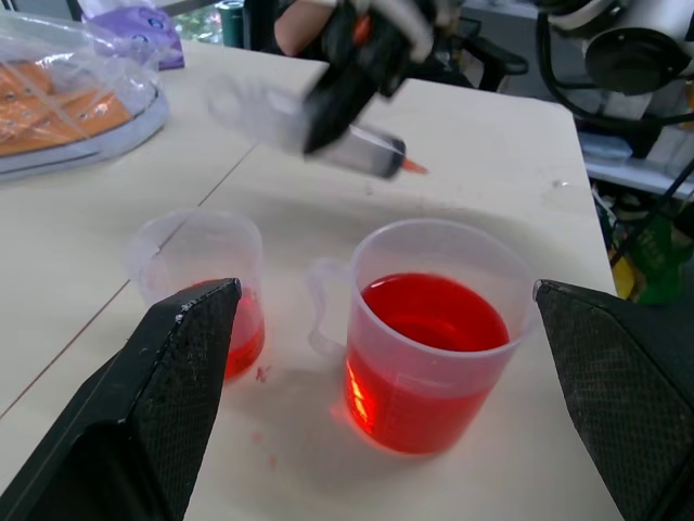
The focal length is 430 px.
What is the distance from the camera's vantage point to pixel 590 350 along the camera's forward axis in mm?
79

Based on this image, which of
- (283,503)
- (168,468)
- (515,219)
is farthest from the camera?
(515,219)

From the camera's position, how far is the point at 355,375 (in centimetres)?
22.2

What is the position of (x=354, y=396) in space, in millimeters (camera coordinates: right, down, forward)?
(4, 74, 235)

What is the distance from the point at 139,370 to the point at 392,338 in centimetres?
13.0

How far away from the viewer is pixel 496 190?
0.443 metres

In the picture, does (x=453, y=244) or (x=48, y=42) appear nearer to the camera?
(x=453, y=244)

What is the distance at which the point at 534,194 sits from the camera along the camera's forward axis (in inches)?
17.46

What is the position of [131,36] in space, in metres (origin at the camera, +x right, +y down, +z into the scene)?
(-0.288, -0.304, 0.566)

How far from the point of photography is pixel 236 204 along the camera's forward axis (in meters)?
0.393

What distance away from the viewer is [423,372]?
0.613ft

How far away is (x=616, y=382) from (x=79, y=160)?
0.484 m

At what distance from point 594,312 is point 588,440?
0.025 meters

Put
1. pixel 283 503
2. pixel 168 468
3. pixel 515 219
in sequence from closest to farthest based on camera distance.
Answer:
1. pixel 168 468
2. pixel 283 503
3. pixel 515 219

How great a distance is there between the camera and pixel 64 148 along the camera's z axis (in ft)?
1.352

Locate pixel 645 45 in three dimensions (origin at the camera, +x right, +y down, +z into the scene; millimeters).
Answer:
(192, -140, 271)

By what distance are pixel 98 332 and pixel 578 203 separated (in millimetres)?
445

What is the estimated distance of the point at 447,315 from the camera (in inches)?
9.76

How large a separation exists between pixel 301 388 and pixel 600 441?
0.668 feet

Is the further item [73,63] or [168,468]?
[73,63]

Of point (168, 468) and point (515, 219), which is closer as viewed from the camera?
point (168, 468)

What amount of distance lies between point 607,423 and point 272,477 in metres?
0.189

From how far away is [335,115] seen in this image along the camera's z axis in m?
0.256
